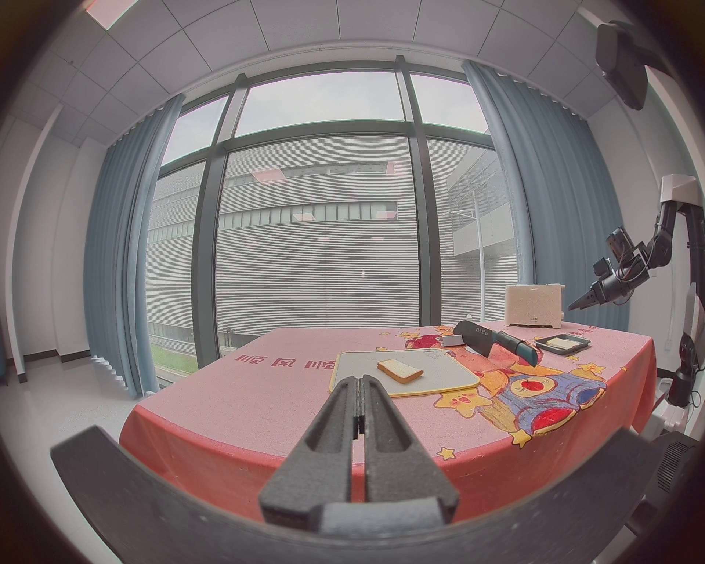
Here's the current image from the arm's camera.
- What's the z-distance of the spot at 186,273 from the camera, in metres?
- 1.158 metres
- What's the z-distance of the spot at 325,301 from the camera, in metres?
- 1.159 metres
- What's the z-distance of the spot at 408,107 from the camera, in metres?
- 1.067 metres
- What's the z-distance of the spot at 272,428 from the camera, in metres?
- 0.188 metres
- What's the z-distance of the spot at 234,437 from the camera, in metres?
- 0.160 metres
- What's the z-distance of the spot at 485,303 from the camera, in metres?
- 1.074 metres
